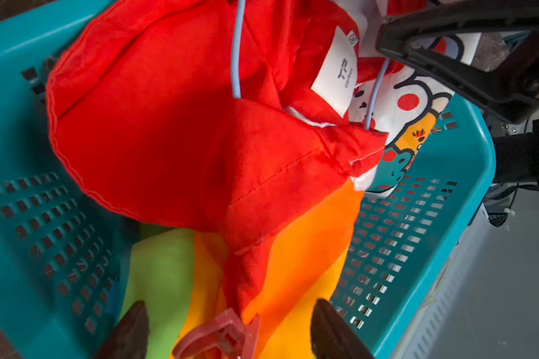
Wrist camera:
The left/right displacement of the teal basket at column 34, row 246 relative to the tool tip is 4 inches to the left.
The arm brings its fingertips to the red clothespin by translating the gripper 0 inches to the left, 1 inch down and 0 inches forward.
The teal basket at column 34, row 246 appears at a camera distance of 5 inches.
